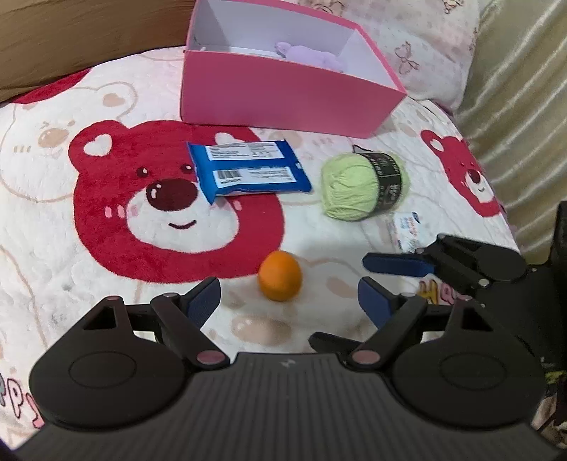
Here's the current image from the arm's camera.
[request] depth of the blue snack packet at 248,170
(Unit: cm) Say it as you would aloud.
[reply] twenty-eight centimetres
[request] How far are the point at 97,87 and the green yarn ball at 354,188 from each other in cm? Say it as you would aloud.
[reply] thirty-seven centimetres
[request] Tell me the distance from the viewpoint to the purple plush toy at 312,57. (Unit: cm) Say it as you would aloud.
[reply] thirty-nine centimetres
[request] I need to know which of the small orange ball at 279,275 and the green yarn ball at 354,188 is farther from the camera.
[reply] the green yarn ball
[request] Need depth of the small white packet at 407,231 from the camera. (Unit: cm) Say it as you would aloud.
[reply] thirty-one centimetres
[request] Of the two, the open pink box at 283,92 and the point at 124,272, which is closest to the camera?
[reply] the point at 124,272
